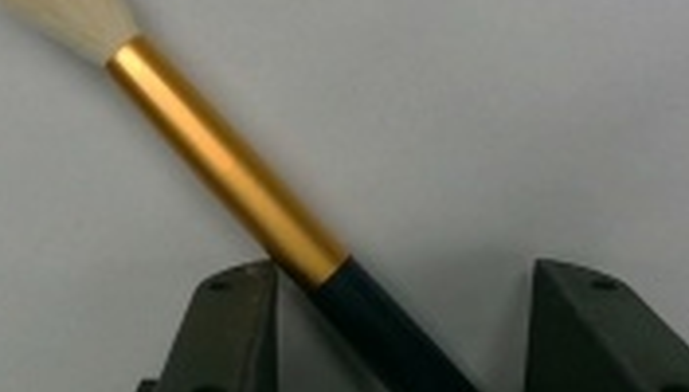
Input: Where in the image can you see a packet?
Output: I can't tell, because I don't see any packet.
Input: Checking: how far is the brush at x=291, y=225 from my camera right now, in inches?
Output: Maybe 4.3 inches.
